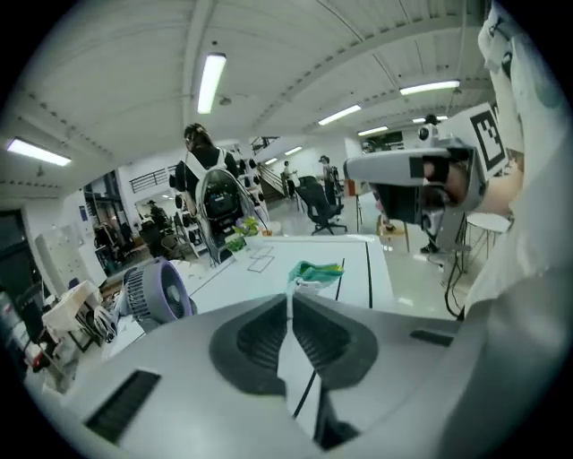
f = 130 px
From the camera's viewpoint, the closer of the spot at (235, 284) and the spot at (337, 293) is the spot at (337, 293).
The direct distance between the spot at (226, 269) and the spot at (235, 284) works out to 11.1 cm.
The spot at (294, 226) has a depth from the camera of 323.0 cm.
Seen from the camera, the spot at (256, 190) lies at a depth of 317.6 cm.
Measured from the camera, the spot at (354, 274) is 31.9 cm away.
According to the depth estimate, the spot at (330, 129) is 423.0 cm from the camera.
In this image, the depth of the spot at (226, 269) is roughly 47.5 cm.
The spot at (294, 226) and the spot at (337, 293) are 295.7 cm apart.
